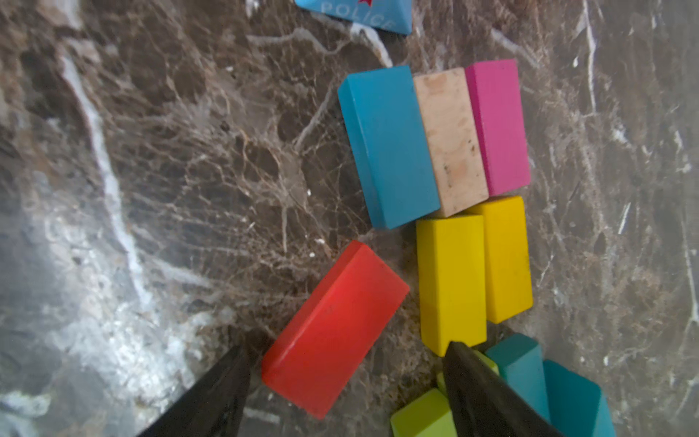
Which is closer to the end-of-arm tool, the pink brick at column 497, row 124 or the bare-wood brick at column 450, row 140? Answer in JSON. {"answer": "bare-wood brick"}
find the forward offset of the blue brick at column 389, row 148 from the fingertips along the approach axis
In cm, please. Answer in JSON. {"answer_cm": 4.0}
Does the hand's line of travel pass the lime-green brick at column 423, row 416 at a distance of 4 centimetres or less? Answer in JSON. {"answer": false}
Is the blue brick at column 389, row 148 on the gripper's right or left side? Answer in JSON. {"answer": "right"}
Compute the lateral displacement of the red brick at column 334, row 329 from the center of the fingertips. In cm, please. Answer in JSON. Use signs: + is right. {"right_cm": -0.6}
